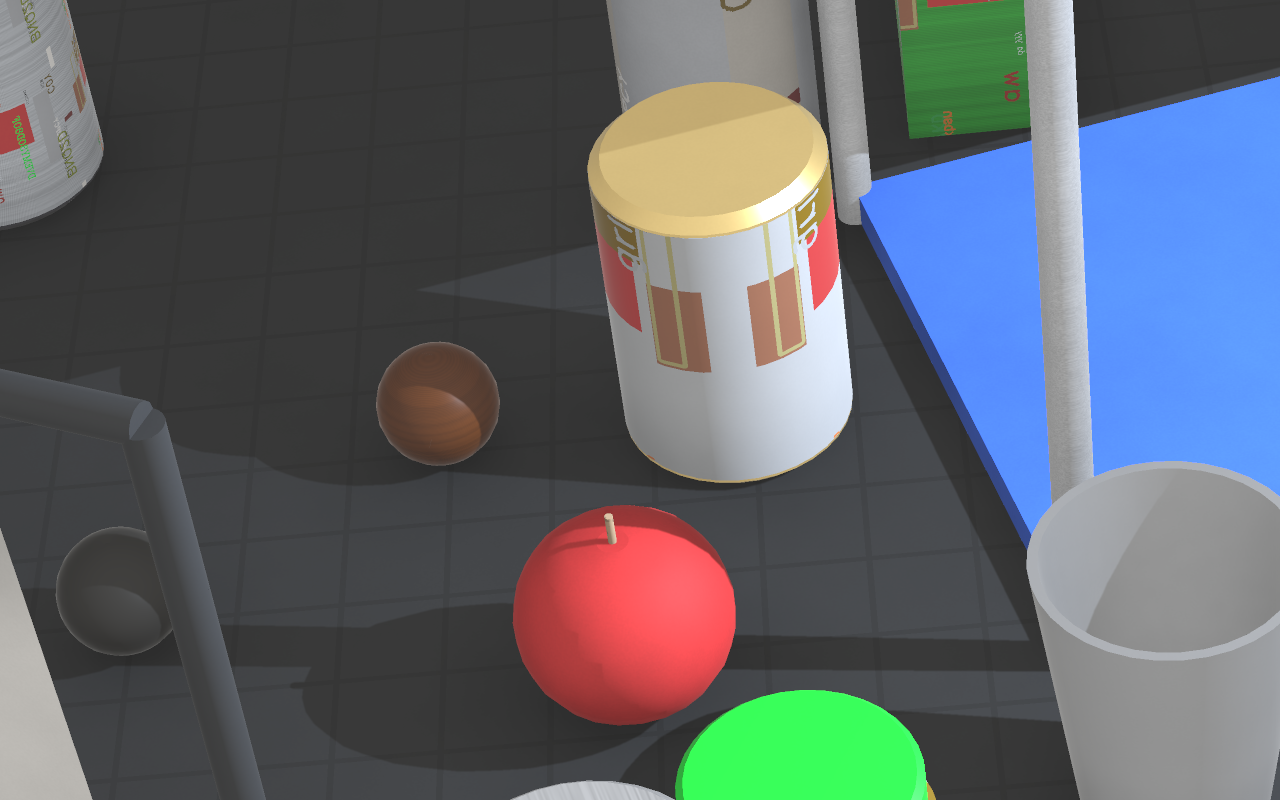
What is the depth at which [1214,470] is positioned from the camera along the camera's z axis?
1051 mm

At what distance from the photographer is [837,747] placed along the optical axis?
948mm

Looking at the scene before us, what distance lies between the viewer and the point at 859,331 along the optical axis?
125.8 cm

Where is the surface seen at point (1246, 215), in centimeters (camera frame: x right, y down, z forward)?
(20.1, -6.1, 126.1)

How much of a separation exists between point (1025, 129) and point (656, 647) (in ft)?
1.021

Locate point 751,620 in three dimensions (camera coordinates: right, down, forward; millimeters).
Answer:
(34, 68, 1164)

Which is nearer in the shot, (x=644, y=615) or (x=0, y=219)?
(x=644, y=615)

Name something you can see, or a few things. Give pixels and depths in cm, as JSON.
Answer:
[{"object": "ball", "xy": [437, 403], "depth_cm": 120.4}]

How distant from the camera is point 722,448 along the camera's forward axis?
1195 millimetres

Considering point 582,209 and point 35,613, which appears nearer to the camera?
point 35,613

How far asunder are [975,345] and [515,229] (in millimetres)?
181

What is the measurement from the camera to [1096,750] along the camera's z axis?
104.5 centimetres

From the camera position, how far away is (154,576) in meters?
1.161

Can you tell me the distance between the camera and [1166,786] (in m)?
1.042

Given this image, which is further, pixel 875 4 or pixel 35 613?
pixel 875 4

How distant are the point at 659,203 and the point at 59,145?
0.939ft

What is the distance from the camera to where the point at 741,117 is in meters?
1.171
